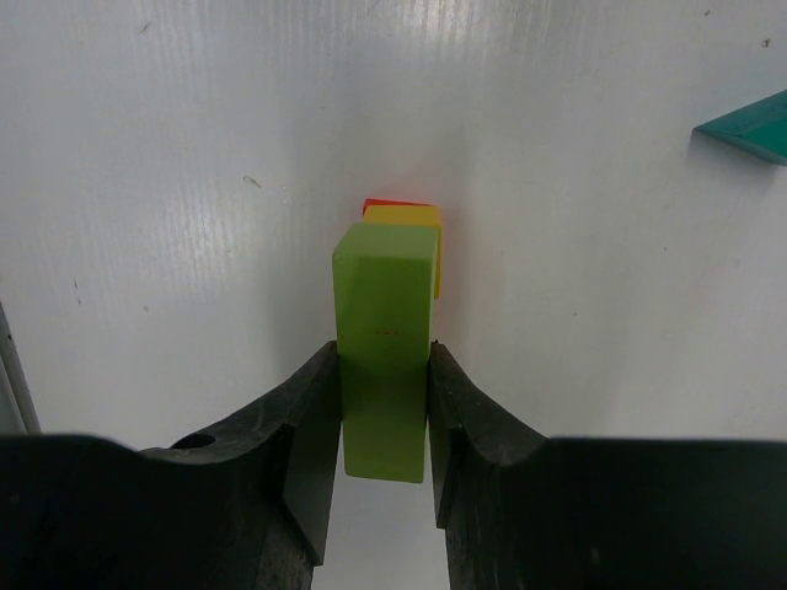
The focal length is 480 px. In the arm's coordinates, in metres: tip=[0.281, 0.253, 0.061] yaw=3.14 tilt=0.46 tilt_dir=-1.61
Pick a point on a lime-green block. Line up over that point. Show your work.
Lime-green block: pixel (384, 263)
Where the gripper would land: (385, 353)
Offset right in the picture: about 0.001 m
Offset up in the picture: about 0.038 m
Picture right, in the arm's axes = (cos(yaw), sin(yaw)) = (cos(3.14), sin(3.14)) = (-1.000, 0.002)
Picture up, in the arm's axes = (-sin(yaw), cos(yaw)) = (-0.002, -1.000)
Move = offset right * picture right + offset up * picture up = 0.001 * (-1.000, 0.002) + 0.038 * (-0.002, -1.000) = (-0.001, -0.038) m
Goal = tip + move = (0.281, 0.253) + (-0.001, -0.038) = (0.280, 0.215) m
Distance to move = sqrt((-0.001)^2 + (-0.038)^2) = 0.038 m
Lined up before moving (within 0.02 m)? 0.038 >= 0.02, so no
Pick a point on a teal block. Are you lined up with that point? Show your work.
Teal block: pixel (755, 128)
Where the gripper would land: (385, 353)
Offset right in the picture: about 0.112 m
Offset up in the picture: about 0.065 m
Picture right, in the arm's axes = (cos(yaw), sin(yaw)) = (cos(3.14), sin(3.14)) = (-1.000, 0.002)
Picture up, in the arm's axes = (-sin(yaw), cos(yaw)) = (-0.002, -1.000)
Move = offset right * picture right + offset up * picture up = 0.112 * (-1.000, 0.002) + 0.065 * (-0.002, -1.000) = (-0.112, -0.065) m
Goal = tip + move = (0.281, 0.253) + (-0.112, -0.065) = (0.169, 0.188) m
Distance to move = sqrt((-0.112)^2 + (-0.065)^2) = 0.129 m
Lined up (within 0.02 m)? 0.129 >= 0.02, so no
